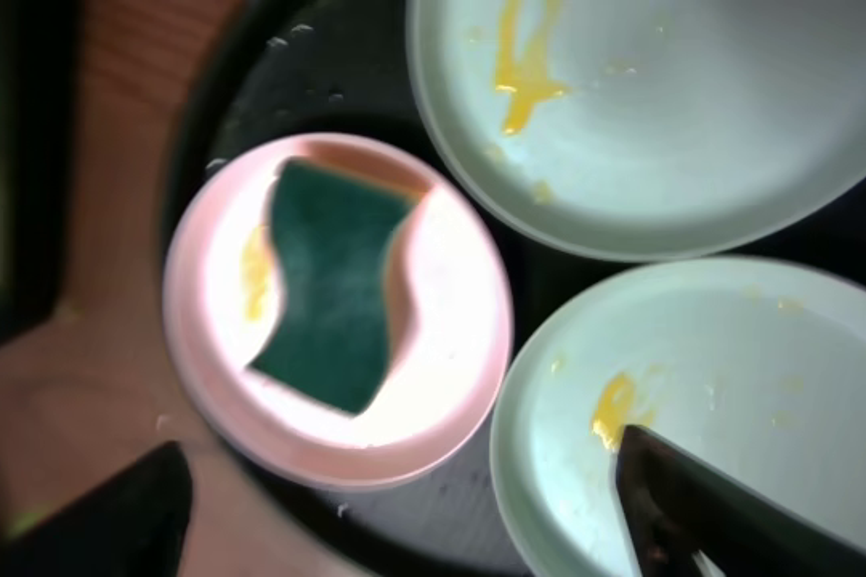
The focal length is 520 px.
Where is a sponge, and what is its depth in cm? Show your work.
Pixel: (337, 215)
Endpoints: (313, 398), (345, 176)
Size in the image = sqrt((345 - 313)**2 + (398 - 176)**2) = 224 px
True size ~ 10.9 cm
Distance from the camera = focal length * true size / size in the image = 520 * 10.9 / 224 = 25.3 cm
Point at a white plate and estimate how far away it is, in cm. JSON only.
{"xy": [757, 350], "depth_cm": 22.1}
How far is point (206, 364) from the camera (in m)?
0.305
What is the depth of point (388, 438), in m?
0.292
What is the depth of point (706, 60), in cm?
20.3
